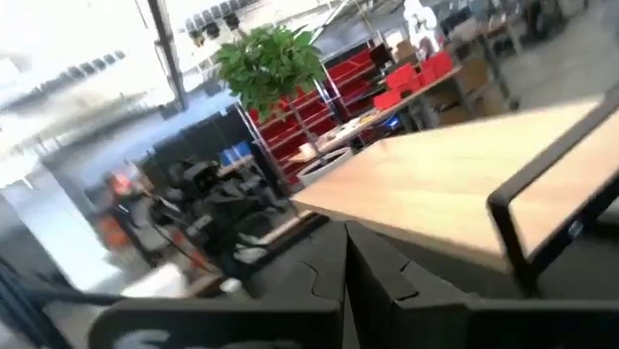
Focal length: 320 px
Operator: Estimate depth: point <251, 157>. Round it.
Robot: The depth is 452 centimetres.
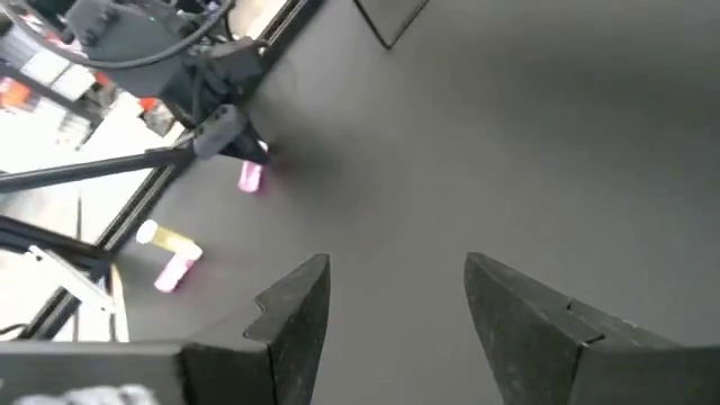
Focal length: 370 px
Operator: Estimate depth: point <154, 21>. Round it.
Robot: The depth is 28 centimetres.
